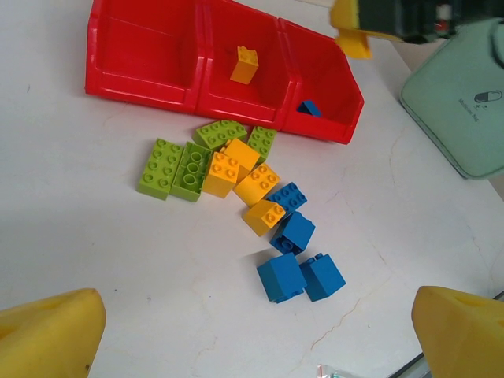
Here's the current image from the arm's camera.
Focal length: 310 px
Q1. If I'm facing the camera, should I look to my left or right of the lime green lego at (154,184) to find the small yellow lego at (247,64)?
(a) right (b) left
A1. b

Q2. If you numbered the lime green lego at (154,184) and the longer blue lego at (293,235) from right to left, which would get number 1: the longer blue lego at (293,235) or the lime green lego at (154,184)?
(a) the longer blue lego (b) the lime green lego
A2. a

